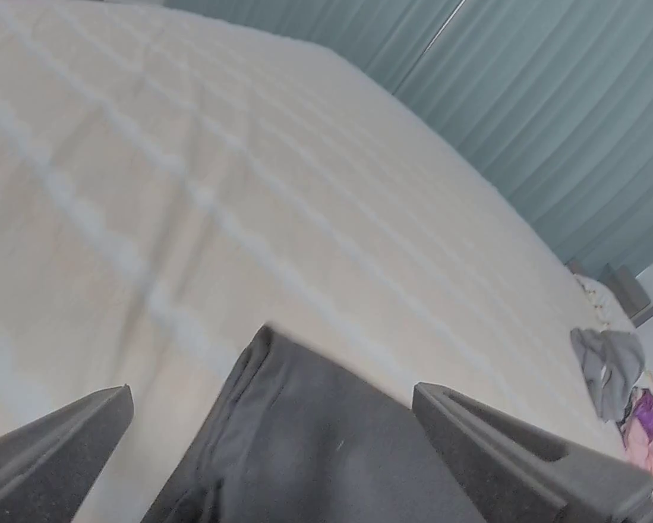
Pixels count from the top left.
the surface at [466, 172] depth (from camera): 905 millimetres
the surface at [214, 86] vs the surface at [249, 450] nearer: The surface at [249, 450]
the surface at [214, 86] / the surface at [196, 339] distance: 298 millimetres
